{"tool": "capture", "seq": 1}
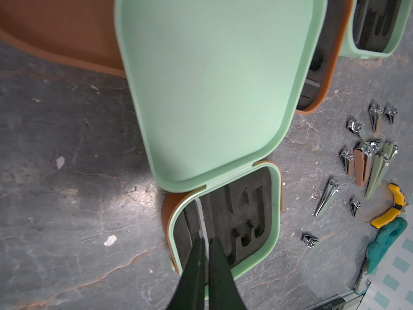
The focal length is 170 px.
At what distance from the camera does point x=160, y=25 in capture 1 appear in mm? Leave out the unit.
60

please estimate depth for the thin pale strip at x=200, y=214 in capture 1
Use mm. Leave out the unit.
131

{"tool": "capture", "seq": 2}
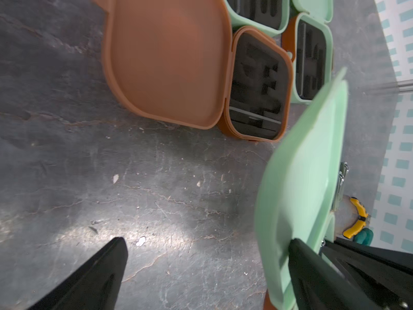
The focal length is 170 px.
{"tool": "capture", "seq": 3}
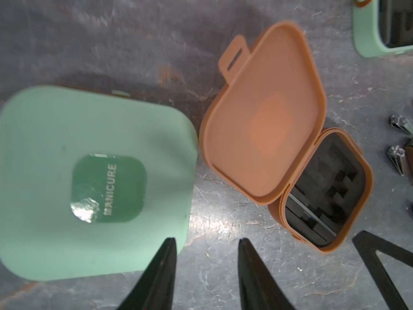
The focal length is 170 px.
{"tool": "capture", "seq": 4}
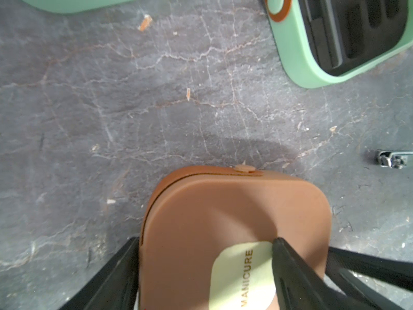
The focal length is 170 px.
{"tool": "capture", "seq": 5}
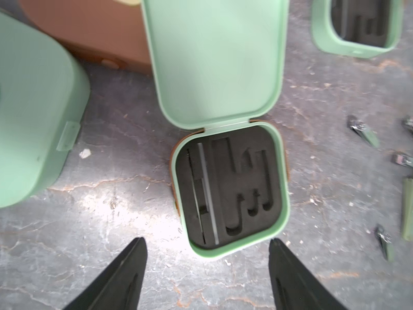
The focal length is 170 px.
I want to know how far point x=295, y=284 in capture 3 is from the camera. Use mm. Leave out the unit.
210

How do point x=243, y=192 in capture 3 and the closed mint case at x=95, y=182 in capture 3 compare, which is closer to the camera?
closed mint case at x=95, y=182 in capture 3

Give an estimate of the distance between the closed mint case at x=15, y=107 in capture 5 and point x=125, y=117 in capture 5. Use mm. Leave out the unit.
63

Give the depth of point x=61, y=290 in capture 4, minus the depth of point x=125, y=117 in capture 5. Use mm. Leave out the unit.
-51

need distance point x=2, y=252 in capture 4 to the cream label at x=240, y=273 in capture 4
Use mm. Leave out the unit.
118

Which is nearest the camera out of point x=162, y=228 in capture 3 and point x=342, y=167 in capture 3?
point x=162, y=228 in capture 3

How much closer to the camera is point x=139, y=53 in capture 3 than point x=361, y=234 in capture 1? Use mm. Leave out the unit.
255

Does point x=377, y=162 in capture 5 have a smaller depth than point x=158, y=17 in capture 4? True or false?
False.

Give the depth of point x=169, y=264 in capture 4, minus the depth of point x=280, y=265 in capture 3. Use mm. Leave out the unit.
-116

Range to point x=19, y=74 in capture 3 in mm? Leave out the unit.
105

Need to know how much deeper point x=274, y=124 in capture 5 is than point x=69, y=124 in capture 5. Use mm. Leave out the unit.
64

